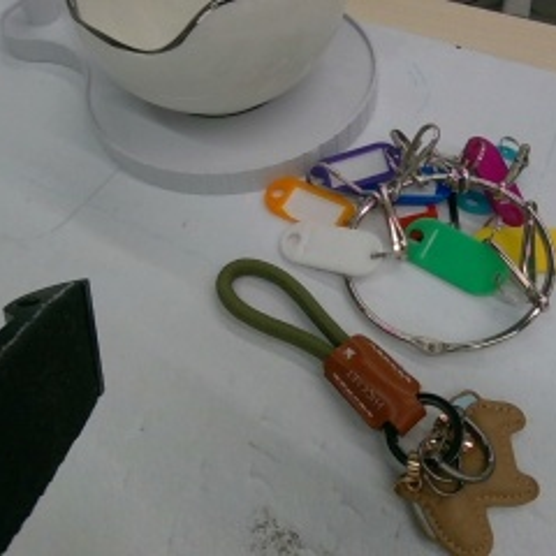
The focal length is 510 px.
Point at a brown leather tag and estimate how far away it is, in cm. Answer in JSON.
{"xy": [457, 527], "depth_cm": 16.8}
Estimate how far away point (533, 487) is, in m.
0.175
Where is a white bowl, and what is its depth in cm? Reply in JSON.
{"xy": [205, 56], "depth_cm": 20.5}
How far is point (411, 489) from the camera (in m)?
0.172
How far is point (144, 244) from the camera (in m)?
0.242
